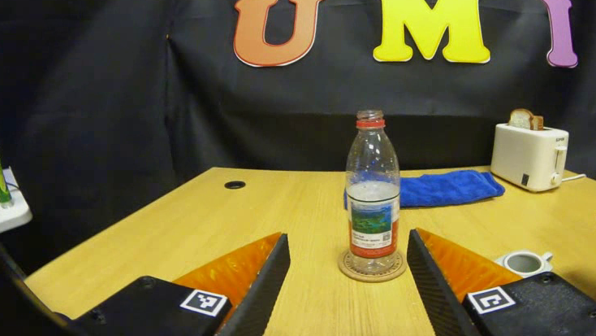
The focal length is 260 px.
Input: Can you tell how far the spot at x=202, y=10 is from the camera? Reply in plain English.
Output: Approximately 26.0 inches.
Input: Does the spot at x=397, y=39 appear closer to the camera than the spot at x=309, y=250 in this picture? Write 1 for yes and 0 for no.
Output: 0
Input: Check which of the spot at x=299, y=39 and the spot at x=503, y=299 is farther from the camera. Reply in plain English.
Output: The spot at x=299, y=39 is the farther one.
